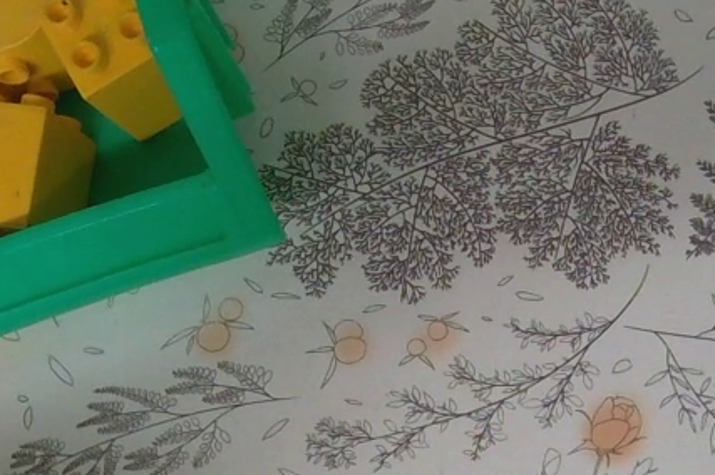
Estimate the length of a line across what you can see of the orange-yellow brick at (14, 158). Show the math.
True size ≈ 3.8 cm
Edge pixels: (2, 227), (24, 105)
Size in pixels = √((24 − 2)² + (227 − 105)²) = 124 px
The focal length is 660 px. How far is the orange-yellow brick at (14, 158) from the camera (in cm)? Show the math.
Distance = focal length × true size ÷ size in pixels = 660 × 3.8 ÷ 124 = 20.2 cm
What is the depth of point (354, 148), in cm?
22.8
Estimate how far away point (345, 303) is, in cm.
22.5
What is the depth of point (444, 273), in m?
0.23
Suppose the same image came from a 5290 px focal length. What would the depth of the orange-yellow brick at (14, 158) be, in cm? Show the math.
Distance = focal length × true size ÷ size in pixels = 5290 × 3.8 ÷ 124 = 162.1 cm
